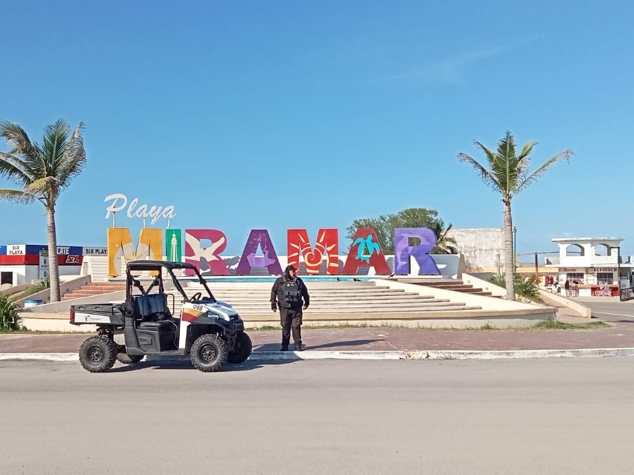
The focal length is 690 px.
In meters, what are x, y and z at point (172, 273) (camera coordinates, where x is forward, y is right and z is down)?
(11.57, -2.45, 0.61)

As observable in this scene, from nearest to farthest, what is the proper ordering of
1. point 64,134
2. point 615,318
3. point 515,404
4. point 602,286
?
1. point 515,404
2. point 64,134
3. point 615,318
4. point 602,286

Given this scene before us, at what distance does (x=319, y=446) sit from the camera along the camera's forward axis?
21.4 ft

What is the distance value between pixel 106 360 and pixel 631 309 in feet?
106

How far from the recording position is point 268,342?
15.6 metres

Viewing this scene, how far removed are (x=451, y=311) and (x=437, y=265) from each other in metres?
13.2

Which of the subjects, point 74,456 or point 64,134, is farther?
point 64,134

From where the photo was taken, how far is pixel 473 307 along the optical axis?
24122 millimetres

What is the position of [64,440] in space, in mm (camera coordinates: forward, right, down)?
(6746, -2493, 2006)

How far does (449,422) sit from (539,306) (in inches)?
597

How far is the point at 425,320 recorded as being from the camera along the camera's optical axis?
19.2 metres

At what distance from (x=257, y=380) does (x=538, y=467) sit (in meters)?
5.58

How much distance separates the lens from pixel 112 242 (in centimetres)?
3119

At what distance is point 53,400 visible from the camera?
8.98 meters

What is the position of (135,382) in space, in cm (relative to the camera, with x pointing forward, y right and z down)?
(1049, -278, 222)

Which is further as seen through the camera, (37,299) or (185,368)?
(37,299)

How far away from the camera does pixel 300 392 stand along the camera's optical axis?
9497mm

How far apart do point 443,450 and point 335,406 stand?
7.55ft

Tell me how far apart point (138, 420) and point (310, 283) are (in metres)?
19.3

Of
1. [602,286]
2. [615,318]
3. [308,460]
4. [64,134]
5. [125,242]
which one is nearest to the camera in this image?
[308,460]

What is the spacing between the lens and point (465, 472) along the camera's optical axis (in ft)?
18.7

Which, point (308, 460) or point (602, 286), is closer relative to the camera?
point (308, 460)

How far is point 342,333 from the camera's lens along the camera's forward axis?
17417 millimetres
